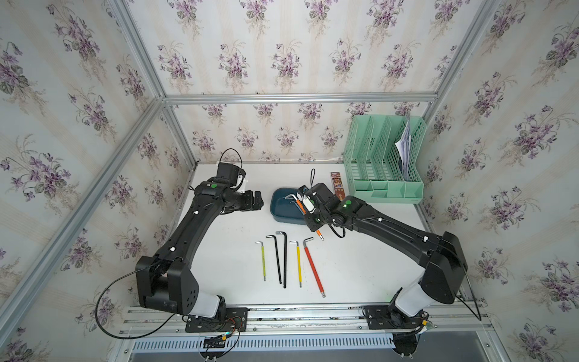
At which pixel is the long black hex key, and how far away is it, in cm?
(285, 271), 84.6 cm
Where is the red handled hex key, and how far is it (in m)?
(314, 271), 0.848 m
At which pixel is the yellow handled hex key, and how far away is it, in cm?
(299, 254), 89.5 cm
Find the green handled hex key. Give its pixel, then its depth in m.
(264, 268), 0.864 m
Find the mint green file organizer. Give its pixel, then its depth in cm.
(385, 156), 124.8 cm
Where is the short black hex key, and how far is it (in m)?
(271, 236), 0.944 m
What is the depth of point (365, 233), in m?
0.549
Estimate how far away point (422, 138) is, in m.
1.041
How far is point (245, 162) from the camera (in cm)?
125.2
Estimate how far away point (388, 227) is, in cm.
50.4
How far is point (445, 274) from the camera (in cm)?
41.7
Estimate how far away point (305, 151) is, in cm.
123.6
